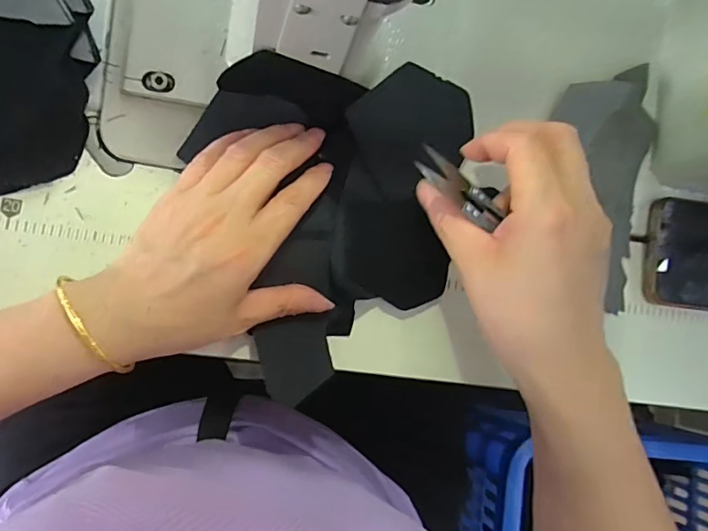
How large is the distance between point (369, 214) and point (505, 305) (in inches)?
4.00

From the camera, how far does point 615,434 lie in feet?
0.901

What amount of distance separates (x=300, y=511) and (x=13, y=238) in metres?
0.228

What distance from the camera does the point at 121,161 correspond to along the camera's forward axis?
1.005 feet

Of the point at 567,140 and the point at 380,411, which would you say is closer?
the point at 567,140

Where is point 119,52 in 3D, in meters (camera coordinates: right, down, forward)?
(-0.143, -0.130, 0.299)

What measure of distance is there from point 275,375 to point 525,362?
138 mm

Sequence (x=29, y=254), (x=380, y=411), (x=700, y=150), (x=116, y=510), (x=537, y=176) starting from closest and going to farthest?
(x=116, y=510)
(x=537, y=176)
(x=29, y=254)
(x=700, y=150)
(x=380, y=411)

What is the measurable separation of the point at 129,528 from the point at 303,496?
0.089m

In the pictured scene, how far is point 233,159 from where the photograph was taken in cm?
27.7

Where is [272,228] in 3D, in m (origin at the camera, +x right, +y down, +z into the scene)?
(-0.044, -0.020, 0.272)

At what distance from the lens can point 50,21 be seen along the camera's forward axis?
27.0 cm

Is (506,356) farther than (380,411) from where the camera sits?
No

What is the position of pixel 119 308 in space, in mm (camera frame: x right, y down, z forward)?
(-120, 22, 250)

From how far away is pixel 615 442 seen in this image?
10.80 inches

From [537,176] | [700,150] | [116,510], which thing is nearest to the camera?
[116,510]

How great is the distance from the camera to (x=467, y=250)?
10.96 inches

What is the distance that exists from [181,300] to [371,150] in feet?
0.479

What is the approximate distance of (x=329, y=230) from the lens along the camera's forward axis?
32.2 centimetres

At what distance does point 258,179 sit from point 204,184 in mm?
31

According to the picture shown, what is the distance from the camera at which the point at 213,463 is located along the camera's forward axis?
0.268m

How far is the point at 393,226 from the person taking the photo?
0.320m
